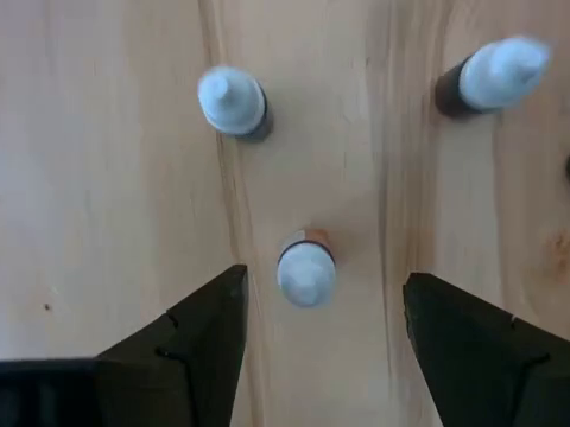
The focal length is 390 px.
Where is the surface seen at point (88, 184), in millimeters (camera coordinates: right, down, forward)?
(-75, -11, 148)

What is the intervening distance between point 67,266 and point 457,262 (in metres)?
0.152

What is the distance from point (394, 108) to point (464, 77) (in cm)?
3.1

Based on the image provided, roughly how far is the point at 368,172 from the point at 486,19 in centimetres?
6.8

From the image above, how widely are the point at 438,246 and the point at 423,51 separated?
0.072 meters

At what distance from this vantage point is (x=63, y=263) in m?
0.152

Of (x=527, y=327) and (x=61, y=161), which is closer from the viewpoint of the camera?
(x=527, y=327)

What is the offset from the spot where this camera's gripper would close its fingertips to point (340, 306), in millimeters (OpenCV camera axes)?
(8, 16, 40)

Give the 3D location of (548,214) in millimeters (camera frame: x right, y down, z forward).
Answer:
(99, 0, 141)

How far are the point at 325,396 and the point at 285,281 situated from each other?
70 mm

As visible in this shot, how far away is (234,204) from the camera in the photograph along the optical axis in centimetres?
14.6

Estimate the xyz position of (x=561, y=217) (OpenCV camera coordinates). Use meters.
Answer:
(0.104, 0.002, 0.141)

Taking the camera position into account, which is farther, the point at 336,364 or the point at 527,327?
the point at 336,364

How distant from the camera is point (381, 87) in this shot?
0.456ft

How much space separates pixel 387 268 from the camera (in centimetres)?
14.6

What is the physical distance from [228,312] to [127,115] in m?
0.098

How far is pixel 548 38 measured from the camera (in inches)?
5.27

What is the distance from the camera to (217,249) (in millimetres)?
149

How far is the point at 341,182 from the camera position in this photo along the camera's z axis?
0.470 ft

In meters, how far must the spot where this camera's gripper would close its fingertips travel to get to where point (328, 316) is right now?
0.045

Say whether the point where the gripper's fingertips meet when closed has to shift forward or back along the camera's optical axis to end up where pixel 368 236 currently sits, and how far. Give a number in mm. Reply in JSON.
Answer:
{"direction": "forward", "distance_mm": 36}

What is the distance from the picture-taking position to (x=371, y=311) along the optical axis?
0.148m

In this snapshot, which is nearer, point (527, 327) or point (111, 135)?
point (527, 327)

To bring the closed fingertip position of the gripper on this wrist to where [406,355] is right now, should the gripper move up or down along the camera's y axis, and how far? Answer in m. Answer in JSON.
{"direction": "down", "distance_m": 0.036}

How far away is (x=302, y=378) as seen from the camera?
0.153 m
